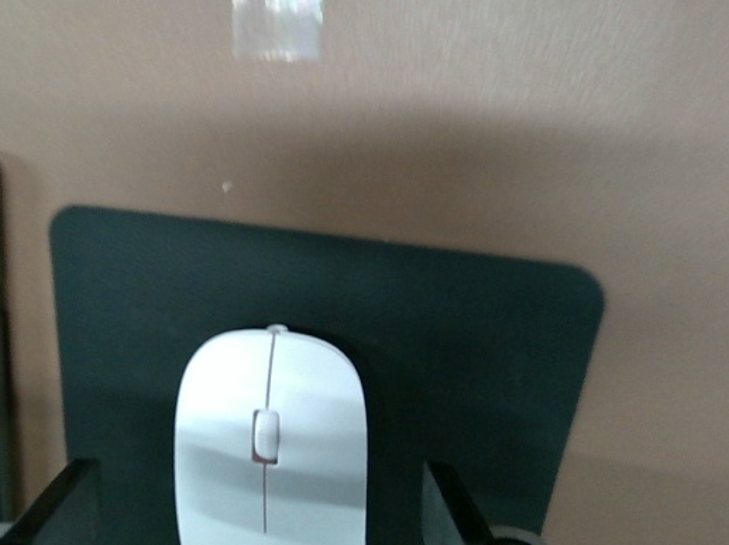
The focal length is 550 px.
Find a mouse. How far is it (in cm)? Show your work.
Pixel: (270, 416)
Edge pixels: (175, 461), (367, 461)
Span in the image = 367 − 175 = 192 px
Physical span ≈ 5.8 cm
Depth = focal length × physical span / span in the image = 550 × 5.8 / 192 = 16.6 cm
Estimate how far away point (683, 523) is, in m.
0.160
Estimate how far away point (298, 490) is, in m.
0.162
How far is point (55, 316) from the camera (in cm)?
18.0
